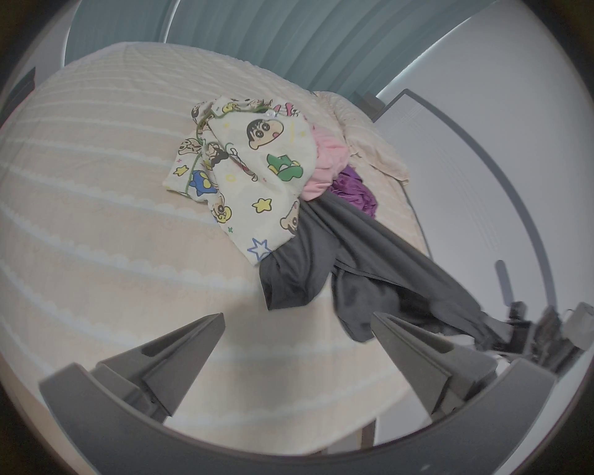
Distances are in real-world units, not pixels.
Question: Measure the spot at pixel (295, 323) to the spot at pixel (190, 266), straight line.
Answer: 14.6 cm

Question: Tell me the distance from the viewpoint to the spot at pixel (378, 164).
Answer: 63.6 cm

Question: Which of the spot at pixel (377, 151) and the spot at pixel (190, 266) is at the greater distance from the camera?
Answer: The spot at pixel (377, 151)

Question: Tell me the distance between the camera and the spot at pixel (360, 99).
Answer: 103.0 cm

